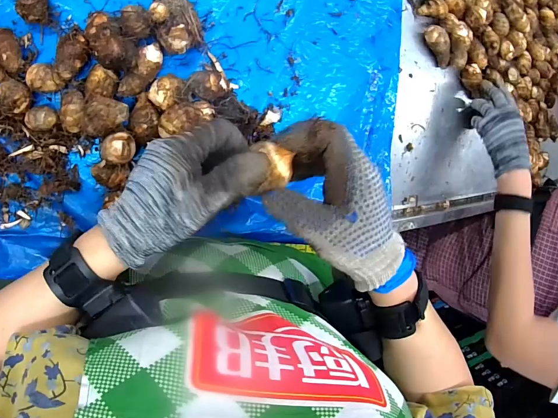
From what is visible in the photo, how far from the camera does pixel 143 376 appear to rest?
0.17m

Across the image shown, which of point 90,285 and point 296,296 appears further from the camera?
point 296,296

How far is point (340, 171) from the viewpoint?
0.819 feet

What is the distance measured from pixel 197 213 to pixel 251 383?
0.378ft

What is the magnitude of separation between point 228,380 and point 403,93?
1.511 feet

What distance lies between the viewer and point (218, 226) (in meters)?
0.42

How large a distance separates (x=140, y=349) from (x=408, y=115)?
47.4cm

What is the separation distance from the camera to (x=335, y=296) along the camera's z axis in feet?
1.04

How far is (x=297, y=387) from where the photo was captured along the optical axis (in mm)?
192

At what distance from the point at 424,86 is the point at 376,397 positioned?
1.503 feet

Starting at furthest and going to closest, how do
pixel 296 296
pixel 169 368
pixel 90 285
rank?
pixel 296 296, pixel 90 285, pixel 169 368

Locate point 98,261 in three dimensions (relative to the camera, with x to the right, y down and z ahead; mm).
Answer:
(-121, 37, 220)

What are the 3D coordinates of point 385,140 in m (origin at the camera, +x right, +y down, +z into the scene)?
(0.159, -0.095, 0.501)

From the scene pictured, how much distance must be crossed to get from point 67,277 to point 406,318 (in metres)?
0.27

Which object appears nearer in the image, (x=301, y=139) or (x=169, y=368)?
(x=169, y=368)

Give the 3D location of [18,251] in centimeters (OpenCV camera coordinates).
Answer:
(-30.8, 5.7, 34.6)

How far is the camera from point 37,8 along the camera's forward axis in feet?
0.94

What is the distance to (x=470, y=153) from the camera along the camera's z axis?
1.879 ft

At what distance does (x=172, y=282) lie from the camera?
29.5 cm

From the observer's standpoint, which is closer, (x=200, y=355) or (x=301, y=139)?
(x=200, y=355)

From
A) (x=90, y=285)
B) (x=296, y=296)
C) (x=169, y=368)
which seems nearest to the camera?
(x=169, y=368)

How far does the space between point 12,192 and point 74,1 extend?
25.1 centimetres

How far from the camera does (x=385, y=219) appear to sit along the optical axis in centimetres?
26.4
